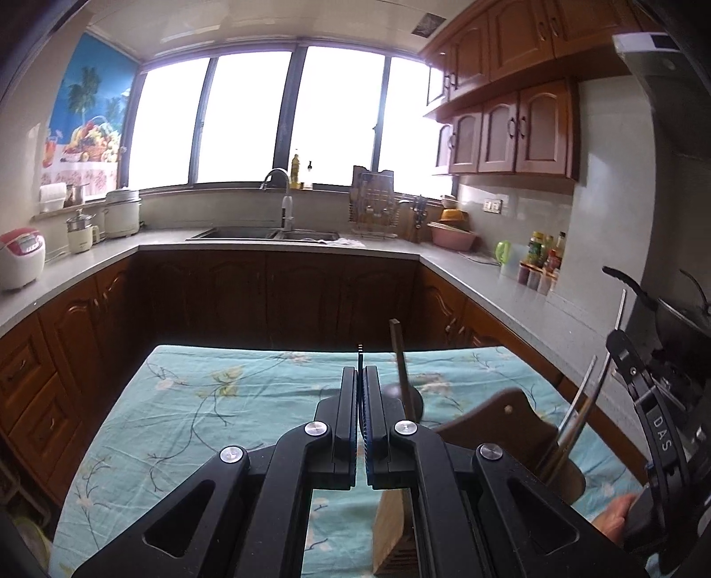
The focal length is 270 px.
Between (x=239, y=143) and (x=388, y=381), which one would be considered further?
(x=239, y=143)

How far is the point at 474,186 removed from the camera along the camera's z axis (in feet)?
5.544

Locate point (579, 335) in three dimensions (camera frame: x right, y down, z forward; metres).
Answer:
(0.574, 0.082, 0.548)

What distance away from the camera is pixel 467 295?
0.839 metres

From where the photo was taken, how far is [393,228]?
159.3 centimetres

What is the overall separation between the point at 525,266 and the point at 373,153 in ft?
4.263

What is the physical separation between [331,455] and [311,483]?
1.0cm

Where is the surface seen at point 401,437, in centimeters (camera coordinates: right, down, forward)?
(1.2, 3.8, 7.2)

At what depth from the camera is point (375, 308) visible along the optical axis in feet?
4.387

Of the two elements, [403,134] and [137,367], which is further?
[403,134]

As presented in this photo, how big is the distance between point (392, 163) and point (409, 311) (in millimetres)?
1131

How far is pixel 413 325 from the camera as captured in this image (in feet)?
4.217

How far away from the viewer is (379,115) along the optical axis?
1.607 metres

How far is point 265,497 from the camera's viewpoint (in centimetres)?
4.8

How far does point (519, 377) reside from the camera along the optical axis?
17.94 inches

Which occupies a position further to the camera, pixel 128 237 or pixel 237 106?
pixel 237 106

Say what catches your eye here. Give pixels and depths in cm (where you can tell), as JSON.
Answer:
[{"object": "wooden handle", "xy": [400, 369]}, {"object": "turquoise floral cloth", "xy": [222, 400], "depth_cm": 32.6}, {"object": "dish rack", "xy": [373, 209], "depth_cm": 151.4}, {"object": "grey counter", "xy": [511, 303], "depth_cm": 73.2}, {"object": "wooden utensil holder", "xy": [511, 427], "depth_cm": 13.8}, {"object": "sink", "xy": [267, 232]}]

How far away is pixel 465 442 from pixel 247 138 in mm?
2039
